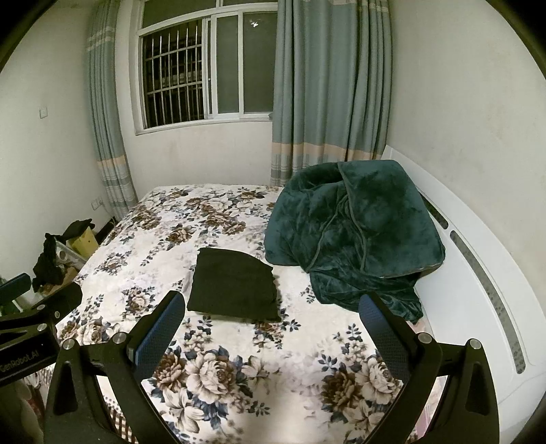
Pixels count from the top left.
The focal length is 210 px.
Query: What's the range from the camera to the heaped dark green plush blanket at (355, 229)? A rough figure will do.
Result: The depth is 893 millimeters.
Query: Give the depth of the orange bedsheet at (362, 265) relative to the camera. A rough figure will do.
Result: This image doesn't seem to have an orange bedsheet in it.
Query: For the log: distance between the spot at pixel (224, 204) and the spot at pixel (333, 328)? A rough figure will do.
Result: roughly 998 millimeters
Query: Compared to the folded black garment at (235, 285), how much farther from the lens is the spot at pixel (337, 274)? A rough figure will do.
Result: That's about 116 millimeters.
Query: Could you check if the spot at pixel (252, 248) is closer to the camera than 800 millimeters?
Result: No.
